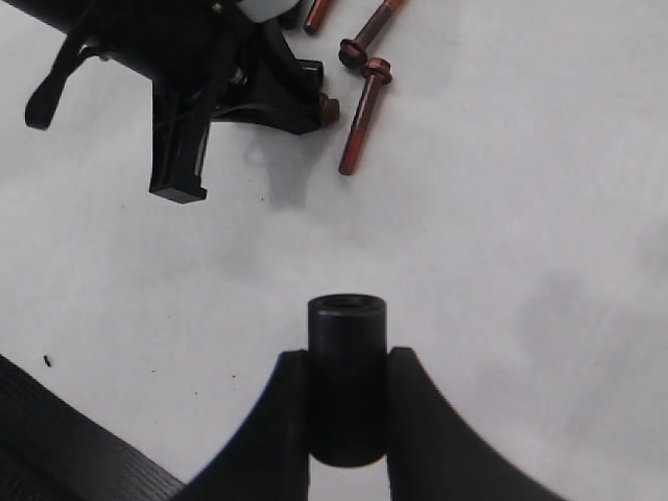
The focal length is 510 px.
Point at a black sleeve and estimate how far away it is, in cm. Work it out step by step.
Pixel: (347, 324)
Edges: (347, 294), (347, 467)
Size in the image = 467 - 294 = 173 px
Actual size ≈ 3.5 cm
Distance = focal length * actual size / size in the image = 510 * 3.5 / 173 = 10.3 cm
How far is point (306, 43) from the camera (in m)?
0.351
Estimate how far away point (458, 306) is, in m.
0.288
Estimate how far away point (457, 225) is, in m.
0.300
